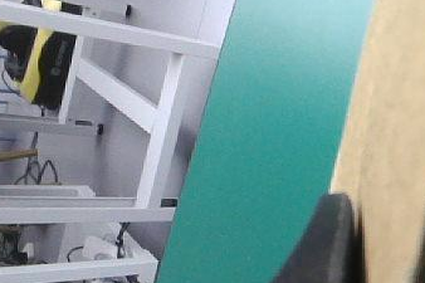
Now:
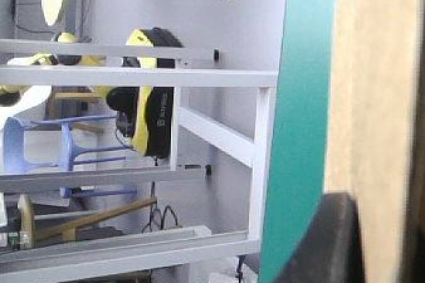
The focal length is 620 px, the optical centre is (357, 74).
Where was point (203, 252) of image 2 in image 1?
[83, 213]
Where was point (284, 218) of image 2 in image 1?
[206, 194]
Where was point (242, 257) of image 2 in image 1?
[124, 224]
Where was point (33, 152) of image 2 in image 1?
out of view
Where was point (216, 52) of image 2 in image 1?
[130, 7]
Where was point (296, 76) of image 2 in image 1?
[243, 51]
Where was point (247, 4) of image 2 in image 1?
out of view
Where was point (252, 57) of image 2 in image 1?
[168, 19]
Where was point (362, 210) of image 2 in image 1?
moved
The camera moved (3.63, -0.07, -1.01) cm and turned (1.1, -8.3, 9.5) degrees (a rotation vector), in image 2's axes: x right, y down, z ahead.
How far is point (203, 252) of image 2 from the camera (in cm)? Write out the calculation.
In image 1: (83, 213)
Lens distortion: small
Without the rotation = (83, 213) rotated by (-1.1, 8.3, -9.5) degrees = (209, 253)
Parallax in x = 209 - 203 = 6 px, too small to triangulate
Depth by eye ≈ 243.3 cm
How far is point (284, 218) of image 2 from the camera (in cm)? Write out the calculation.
In image 1: (206, 194)
Lens distortion: small
Without the rotation = (206, 194) rotated by (-1.1, 8.3, -9.5) degrees = (320, 219)
Parallax in x = 320 - 284 = 36 px
Pixels from centre = 320 - 357 = -37 px
Depth = (focal length × move right - pixels from centre × move ahead) / parallax = (620 × 3.63 - (-37) × (-1.01)) / 36 = (2250.6 - 37.37) / 36 = 2213.23 / 36 = 61.5 cm
